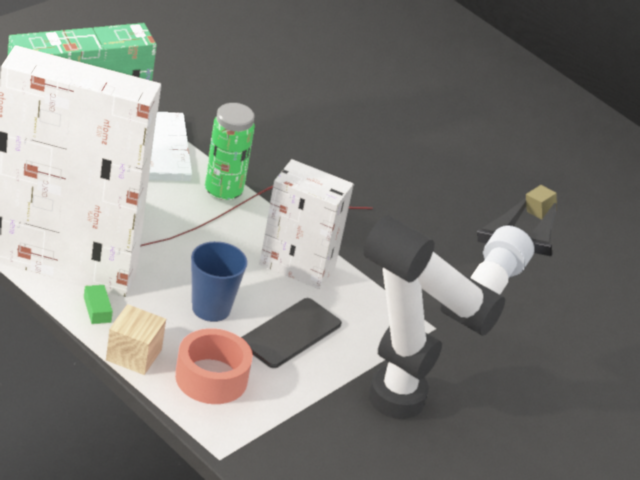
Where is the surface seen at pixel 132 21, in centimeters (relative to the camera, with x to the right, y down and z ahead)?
(-32.4, -37.8, 324.1)

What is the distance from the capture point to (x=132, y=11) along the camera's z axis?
3.265m

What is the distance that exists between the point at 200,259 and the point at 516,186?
0.629m

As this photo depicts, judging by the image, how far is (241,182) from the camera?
288.5 cm

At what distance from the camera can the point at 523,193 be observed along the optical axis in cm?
303.8

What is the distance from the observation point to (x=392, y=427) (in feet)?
8.443

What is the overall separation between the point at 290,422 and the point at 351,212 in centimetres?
48.5

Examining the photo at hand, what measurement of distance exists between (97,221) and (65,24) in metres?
0.689

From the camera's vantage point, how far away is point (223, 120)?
2.808m

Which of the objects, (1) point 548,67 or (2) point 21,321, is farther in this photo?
(2) point 21,321

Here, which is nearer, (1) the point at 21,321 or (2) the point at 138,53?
(2) the point at 138,53

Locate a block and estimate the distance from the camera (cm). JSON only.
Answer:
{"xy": [135, 339], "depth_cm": 254.1}

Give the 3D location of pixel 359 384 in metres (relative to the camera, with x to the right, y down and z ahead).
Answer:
(0.055, 0.203, 2.629)

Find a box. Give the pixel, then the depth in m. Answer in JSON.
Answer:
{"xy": [305, 223], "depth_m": 2.713}

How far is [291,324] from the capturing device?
2.690 metres

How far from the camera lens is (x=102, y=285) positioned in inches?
105.01

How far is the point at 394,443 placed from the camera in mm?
2550

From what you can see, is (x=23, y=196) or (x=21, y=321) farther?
(x=21, y=321)

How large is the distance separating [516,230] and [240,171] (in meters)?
0.468
